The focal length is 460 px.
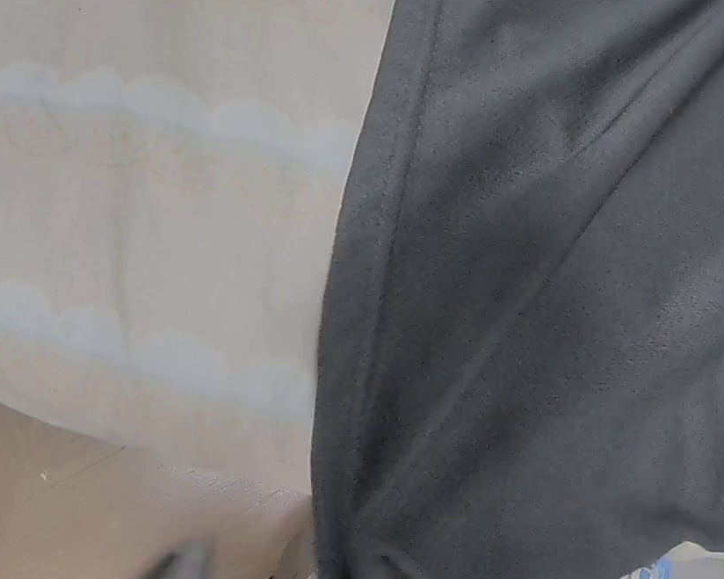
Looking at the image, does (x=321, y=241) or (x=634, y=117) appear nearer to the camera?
(x=321, y=241)

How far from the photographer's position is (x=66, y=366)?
11.9 centimetres

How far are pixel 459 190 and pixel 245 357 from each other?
7.5 centimetres

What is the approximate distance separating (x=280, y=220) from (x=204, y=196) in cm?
2.4

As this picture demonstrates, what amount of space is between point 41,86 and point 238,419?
13.1cm

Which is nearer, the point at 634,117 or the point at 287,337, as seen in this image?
the point at 287,337

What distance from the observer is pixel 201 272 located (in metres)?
0.125

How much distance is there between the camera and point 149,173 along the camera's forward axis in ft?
0.414

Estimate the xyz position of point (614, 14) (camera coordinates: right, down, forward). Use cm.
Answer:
(11.1, -11.6, 17.0)

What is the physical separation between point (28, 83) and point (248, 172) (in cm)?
8.8

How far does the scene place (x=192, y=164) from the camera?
129 millimetres

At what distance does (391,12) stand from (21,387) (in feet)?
0.596

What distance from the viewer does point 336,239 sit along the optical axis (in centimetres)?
12.2

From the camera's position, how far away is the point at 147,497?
491mm

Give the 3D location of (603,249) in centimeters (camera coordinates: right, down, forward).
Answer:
(8.4, -1.4, 15.2)

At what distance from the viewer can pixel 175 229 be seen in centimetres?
12.5

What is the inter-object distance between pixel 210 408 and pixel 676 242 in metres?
0.171

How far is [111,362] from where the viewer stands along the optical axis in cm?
12.1

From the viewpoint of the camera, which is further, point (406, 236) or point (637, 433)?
point (637, 433)

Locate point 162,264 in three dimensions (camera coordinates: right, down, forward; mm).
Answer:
(-57, -8, 123)

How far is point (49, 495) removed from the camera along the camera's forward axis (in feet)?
1.497
